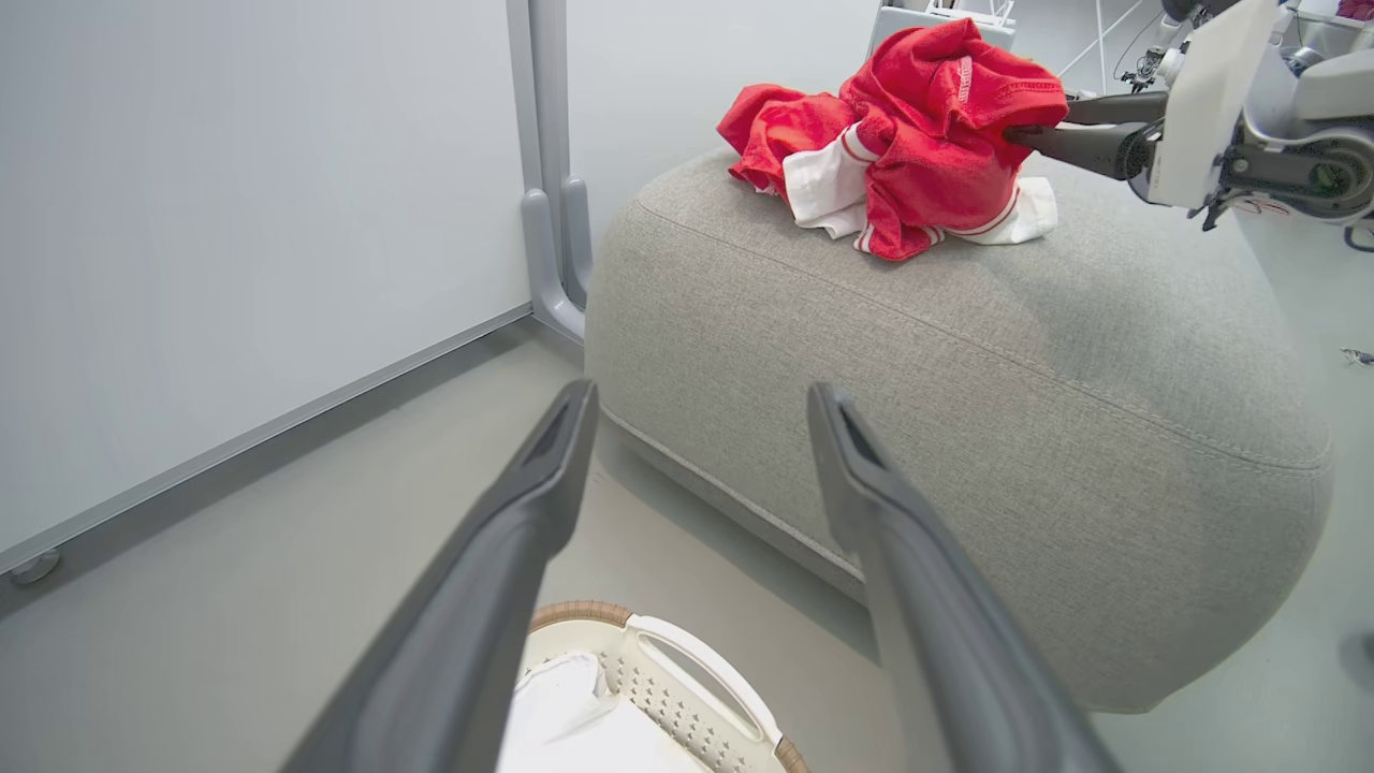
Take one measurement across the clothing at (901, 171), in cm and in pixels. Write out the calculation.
Physical size ≈ 13.8 cm
Edge pixels: (881, 45), (914, 253)
Size in the image = √((914 − 881)² + (253 − 45)²) = 211 px
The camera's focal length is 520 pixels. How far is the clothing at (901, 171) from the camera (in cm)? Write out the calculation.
Distance from the camera = focal length × physical size ÷ size in the image = 520 × 13.8 ÷ 211 = 34.0 cm
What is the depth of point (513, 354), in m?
0.794
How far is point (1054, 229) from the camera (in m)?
0.399
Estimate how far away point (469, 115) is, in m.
0.571
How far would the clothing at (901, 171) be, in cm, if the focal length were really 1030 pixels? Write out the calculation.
Distance from the camera = focal length × physical size ÷ size in the image = 1030 × 13.8 ÷ 211 = 67.4 cm
